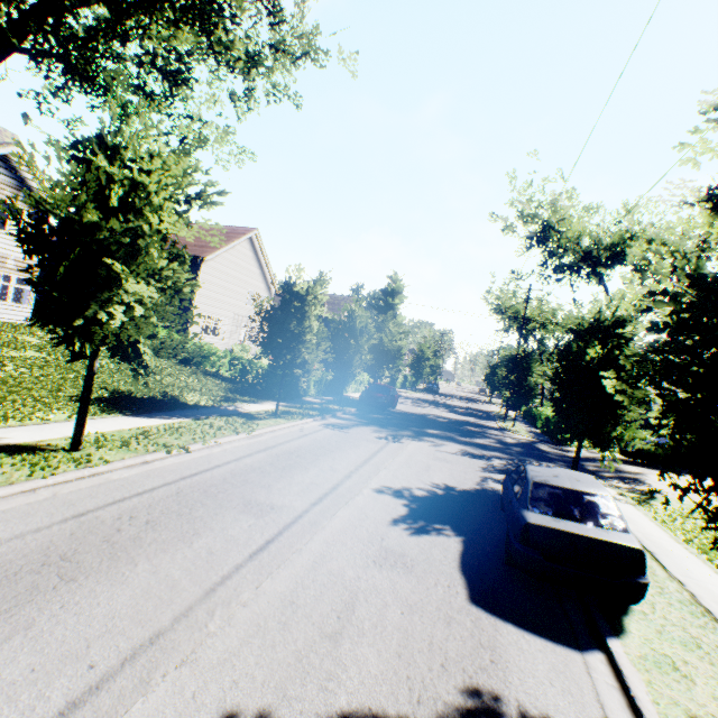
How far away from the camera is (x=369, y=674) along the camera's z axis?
145 inches

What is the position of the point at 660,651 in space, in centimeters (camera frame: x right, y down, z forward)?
(400, 388, 477)

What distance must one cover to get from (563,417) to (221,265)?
1061 inches

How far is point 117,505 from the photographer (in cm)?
600

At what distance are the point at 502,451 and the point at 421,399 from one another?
70.3 ft

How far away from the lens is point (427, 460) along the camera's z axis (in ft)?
42.7

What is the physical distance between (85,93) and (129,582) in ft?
38.5

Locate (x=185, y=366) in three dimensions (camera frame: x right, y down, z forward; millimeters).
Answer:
(-10305, 434, 21344)

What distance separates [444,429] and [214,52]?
63.2 ft

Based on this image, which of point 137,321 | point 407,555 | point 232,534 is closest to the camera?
point 232,534

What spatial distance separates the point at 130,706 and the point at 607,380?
20.7 feet

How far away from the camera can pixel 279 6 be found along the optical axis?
9.85 metres

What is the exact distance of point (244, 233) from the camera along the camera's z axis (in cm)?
3097

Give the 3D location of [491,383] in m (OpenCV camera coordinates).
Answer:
(21.85, 3.96, 59.00)

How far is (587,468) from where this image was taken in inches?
687

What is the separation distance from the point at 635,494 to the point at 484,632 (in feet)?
43.2

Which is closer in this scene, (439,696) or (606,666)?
(439,696)

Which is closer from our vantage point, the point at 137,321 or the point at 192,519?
the point at 192,519

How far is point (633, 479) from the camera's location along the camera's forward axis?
16094 mm

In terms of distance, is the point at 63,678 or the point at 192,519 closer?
the point at 63,678

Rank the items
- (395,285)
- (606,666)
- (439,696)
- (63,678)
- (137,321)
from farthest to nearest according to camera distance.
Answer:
(395,285) > (137,321) > (606,666) > (439,696) > (63,678)

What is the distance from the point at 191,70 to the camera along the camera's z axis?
48.0 ft

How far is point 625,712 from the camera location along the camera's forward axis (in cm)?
384
